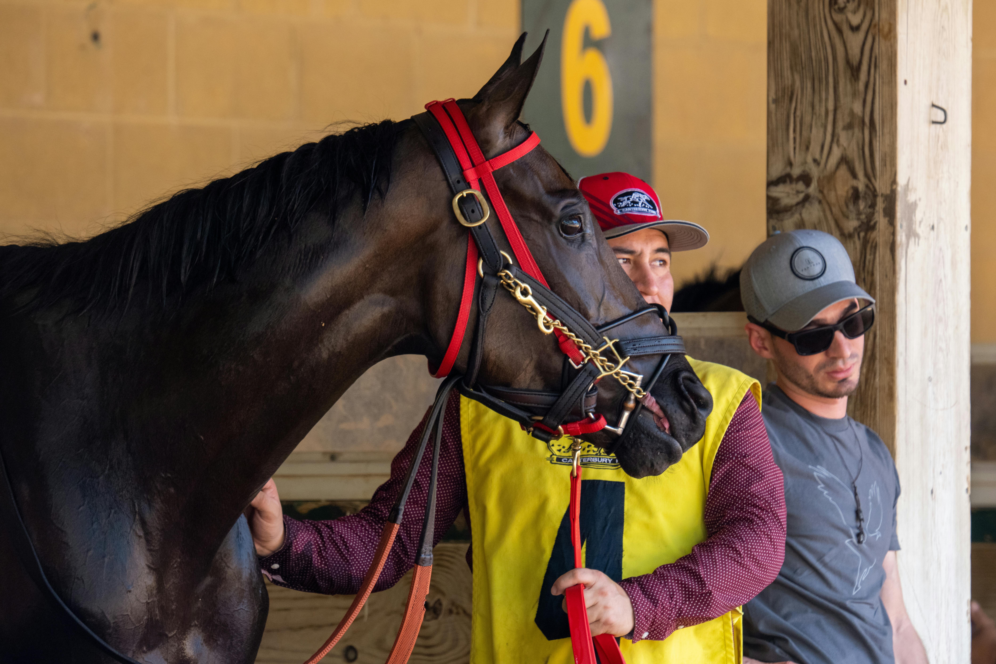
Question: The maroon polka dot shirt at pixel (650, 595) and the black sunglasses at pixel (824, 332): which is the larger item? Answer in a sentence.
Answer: The maroon polka dot shirt comes out bigger.

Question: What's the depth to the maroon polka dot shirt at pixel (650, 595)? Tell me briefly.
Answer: 5.4 ft or so.

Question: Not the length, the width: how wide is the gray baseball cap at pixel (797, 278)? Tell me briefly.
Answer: Maybe 0.6 ft.

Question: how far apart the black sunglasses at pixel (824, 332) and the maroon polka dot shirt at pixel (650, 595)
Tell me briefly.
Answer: Estimated: 1.9 ft.

